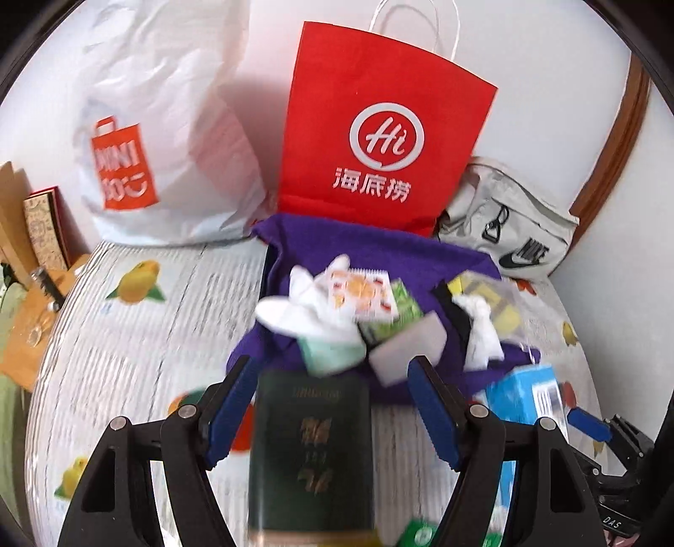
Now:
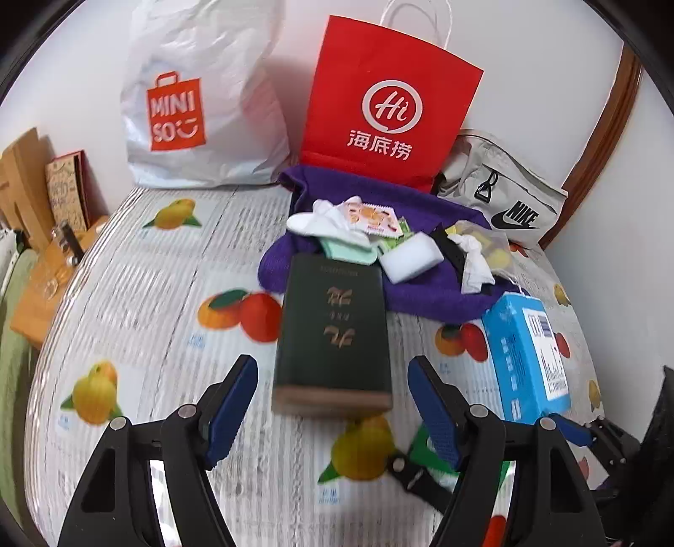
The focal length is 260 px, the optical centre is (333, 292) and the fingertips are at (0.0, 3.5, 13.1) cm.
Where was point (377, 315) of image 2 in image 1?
[359, 449]
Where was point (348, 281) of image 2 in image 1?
[327, 406]
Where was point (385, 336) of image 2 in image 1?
[368, 473]
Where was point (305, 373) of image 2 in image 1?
[279, 519]
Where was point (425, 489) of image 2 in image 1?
out of view
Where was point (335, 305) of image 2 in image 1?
[310, 445]
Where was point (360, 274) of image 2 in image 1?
[342, 393]
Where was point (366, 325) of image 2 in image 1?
[346, 462]
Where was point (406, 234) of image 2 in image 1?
[402, 312]
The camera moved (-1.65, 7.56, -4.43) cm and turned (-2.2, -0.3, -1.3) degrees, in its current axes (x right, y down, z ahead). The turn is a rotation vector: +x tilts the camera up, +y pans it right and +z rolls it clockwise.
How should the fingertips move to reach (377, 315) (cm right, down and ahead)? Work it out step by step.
Same point in image 1: (359, 449)
Lens distortion: too large to triangulate
Depth by eye ~ 18.9 cm
Right of the camera = (x - centre x) * depth / focal length = (377 - 333) * 18.9 / 260 = 3.2 cm
Down from the camera = (y - centre y) * depth / focal length = (315 - 292) * 18.9 / 260 = 1.7 cm
Offset = (right, down, depth) - fingertips = (3.2, 1.7, 18.9) - (0.0, 3.5, 13.1) = (3.2, -1.8, 5.8) cm
Between the fingers? no
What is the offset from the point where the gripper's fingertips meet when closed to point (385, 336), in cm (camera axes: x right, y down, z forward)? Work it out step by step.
Same point in image 1: (368, 473)
Lens distortion: too large to triangulate
Depth by eye ~ 18.1 cm
Right of the camera ~ 3.7 cm
Down from the camera ~ 3.2 cm
Offset = (right, down, depth) - fingertips = (3.7, 3.2, 18.1) - (0.0, 3.5, 13.1) = (3.7, -0.3, 5.0) cm
Between the fingers? no
